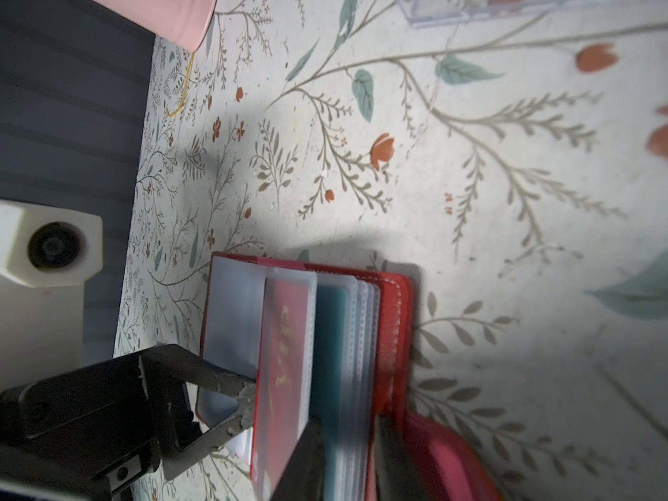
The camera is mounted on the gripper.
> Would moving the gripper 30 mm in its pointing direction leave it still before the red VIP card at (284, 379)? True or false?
false
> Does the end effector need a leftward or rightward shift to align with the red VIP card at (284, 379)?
left
